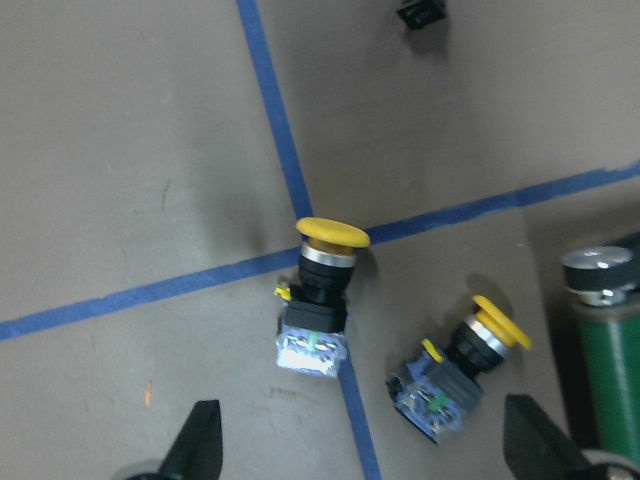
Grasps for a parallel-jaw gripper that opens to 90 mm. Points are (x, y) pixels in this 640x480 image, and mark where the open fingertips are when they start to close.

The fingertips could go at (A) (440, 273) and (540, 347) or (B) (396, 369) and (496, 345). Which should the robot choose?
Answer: A

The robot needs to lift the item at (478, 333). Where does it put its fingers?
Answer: [[406, 327], [485, 385]]

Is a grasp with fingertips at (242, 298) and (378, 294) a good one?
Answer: Yes

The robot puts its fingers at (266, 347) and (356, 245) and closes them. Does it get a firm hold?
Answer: No

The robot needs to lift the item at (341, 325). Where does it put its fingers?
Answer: [[243, 294], [382, 284]]

